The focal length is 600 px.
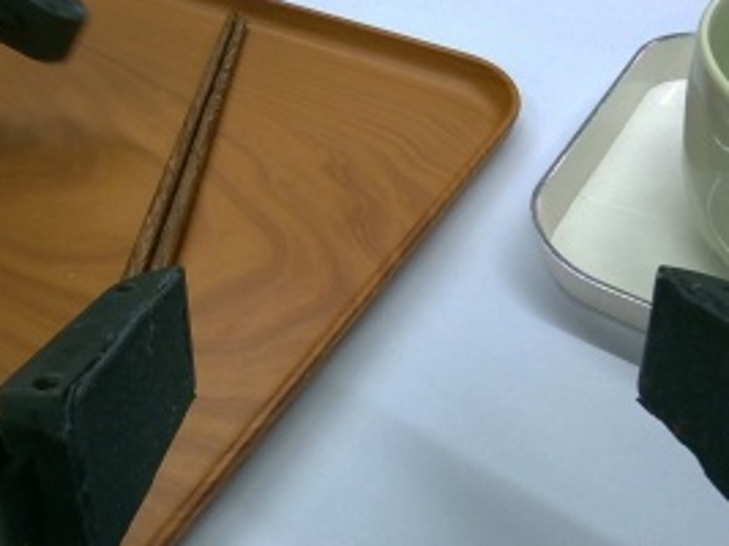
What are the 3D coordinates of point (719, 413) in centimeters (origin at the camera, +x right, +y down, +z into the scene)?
(4.8, 1.9, 8.0)

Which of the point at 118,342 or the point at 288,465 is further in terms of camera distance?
the point at 288,465

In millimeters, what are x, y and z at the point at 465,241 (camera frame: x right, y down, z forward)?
(33, -10, 194)

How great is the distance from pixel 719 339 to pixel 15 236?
0.683ft

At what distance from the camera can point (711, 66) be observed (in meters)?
0.135

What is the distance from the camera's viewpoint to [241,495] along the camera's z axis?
0.144 metres

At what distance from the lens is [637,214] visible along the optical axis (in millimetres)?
196

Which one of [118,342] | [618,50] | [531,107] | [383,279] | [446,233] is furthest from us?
[618,50]

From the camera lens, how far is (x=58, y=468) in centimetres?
6.4

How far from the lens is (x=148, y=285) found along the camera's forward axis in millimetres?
87

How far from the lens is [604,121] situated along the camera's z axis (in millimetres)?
211

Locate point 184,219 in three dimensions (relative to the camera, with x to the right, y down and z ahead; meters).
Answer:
(-0.062, -0.018, 0.203)

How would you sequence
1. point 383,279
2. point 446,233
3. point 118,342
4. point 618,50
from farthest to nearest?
point 618,50, point 446,233, point 383,279, point 118,342

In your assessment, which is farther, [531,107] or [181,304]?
[531,107]

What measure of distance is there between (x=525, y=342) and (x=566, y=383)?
1.6cm

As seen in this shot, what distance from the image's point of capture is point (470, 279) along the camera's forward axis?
0.184 meters

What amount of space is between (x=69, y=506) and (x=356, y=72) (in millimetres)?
225

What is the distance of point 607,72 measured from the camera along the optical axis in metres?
0.252

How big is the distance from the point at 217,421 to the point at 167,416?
0.070 meters

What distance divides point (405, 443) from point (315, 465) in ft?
0.076

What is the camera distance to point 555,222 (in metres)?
0.192

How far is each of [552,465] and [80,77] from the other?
0.251 m
